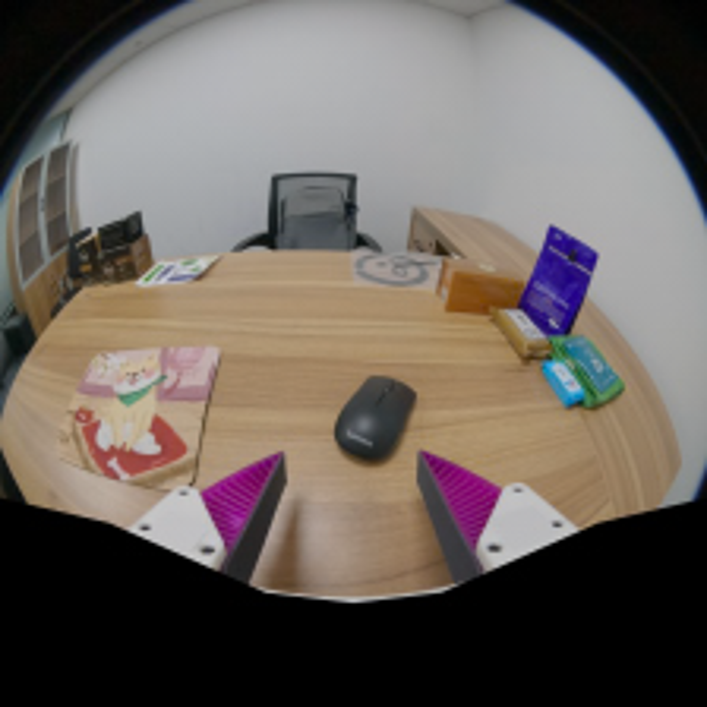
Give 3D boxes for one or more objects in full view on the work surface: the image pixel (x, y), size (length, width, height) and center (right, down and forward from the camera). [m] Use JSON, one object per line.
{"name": "black computer mouse", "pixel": [370, 424], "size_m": [0.093, 0.058, 0.030], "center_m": [0.023, 0.064, 0.265]}

